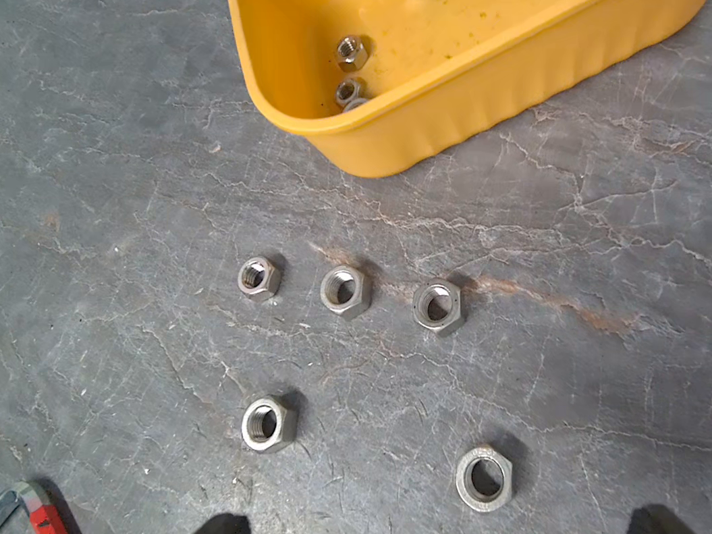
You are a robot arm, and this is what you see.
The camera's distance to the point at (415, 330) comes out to 228 millimeters.
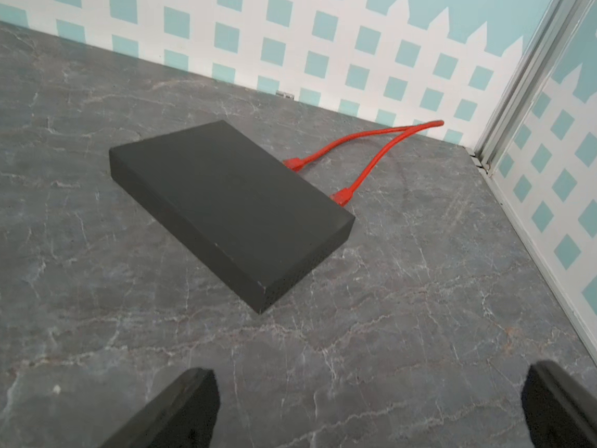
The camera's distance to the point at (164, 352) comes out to 213 millimeters.
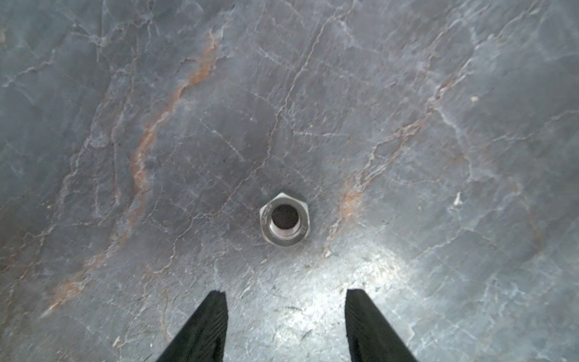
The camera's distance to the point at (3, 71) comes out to 118 millimeters.
